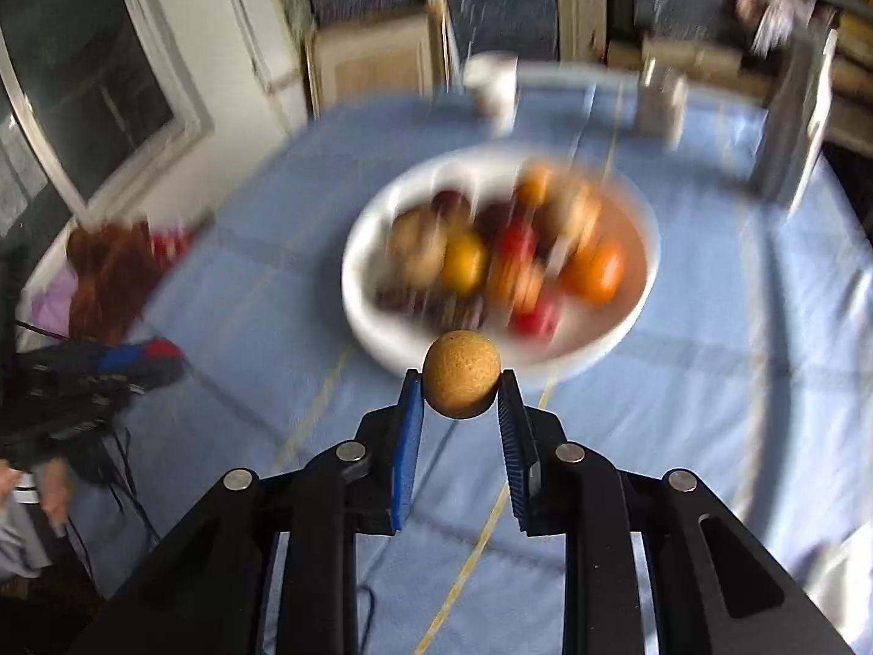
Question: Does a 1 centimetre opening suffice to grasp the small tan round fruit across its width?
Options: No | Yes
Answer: No

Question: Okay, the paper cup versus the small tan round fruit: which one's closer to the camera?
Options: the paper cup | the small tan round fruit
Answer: the small tan round fruit

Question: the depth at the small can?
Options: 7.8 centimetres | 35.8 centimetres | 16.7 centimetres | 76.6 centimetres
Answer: 35.8 centimetres

